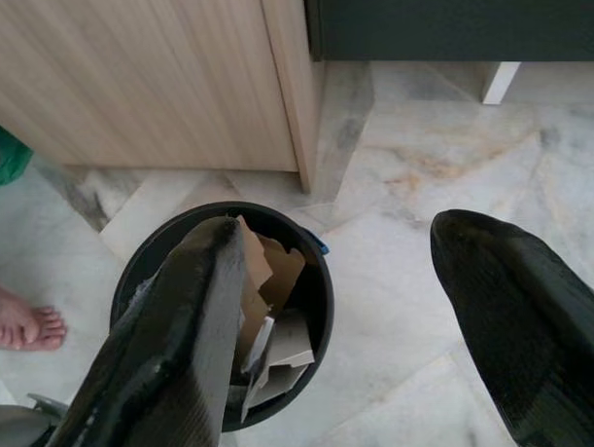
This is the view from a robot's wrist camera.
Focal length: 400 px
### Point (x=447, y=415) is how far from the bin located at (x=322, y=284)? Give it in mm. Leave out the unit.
361

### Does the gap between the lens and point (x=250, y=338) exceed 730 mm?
no

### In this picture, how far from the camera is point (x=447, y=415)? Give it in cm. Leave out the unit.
66.9

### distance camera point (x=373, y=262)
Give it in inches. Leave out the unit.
31.1

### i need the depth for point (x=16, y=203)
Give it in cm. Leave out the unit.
95.6

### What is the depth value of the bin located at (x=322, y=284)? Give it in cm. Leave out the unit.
52.3

